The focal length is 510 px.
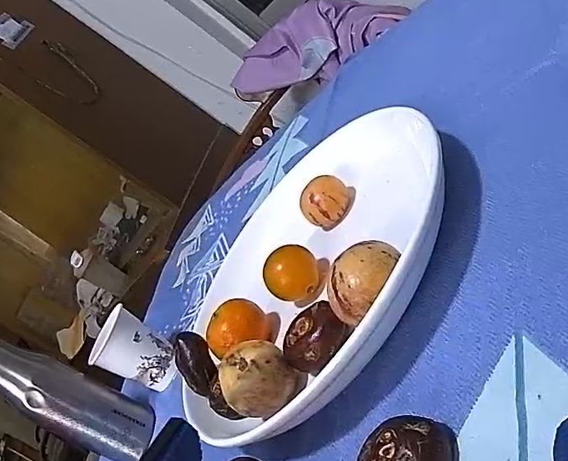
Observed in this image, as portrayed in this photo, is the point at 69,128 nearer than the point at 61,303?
Yes

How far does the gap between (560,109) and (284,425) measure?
227mm

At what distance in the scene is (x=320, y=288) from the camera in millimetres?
342

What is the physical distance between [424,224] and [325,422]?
0.12m

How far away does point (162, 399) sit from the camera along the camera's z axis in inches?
20.05

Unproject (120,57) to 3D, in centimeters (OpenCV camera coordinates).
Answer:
(-51.8, -53.3, 147.5)

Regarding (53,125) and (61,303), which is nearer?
(53,125)

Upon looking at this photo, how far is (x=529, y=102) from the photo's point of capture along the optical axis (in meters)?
0.28

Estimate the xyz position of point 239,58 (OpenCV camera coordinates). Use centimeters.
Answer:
(-14.6, -51.6, 148.8)

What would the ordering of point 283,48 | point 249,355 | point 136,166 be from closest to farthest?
point 249,355 < point 283,48 < point 136,166

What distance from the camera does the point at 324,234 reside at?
383 mm

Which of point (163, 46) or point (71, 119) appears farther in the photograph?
point (163, 46)

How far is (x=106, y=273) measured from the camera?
58.31 inches

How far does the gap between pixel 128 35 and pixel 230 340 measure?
1395 mm

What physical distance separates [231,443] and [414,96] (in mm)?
302

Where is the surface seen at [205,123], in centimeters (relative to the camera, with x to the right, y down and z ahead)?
(-25.2, -33.5, 158.7)

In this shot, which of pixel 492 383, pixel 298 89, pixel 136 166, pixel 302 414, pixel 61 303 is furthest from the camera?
pixel 61 303

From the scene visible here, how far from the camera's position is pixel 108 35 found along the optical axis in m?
1.47

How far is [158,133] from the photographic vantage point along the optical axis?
143.6 cm

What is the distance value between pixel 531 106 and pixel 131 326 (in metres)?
0.41

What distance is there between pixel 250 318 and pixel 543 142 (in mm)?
217

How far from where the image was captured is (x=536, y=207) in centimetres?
22.8

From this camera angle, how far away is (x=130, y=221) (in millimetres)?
1753
